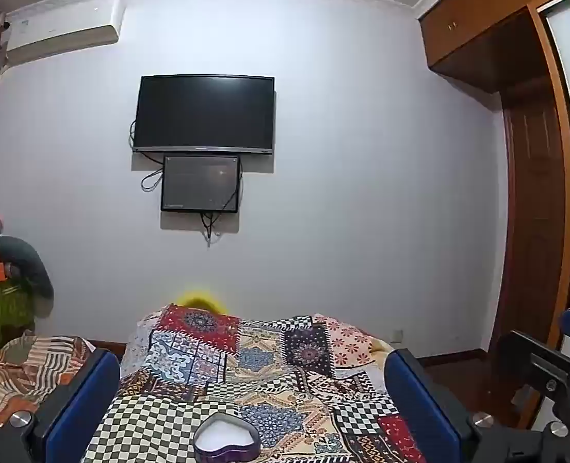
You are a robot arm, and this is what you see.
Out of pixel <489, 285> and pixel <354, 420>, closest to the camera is pixel <354, 420>.
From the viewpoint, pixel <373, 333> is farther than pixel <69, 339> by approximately 91 centimetres.
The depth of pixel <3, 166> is 136 centimetres.
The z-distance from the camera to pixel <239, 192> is 158 centimetres.
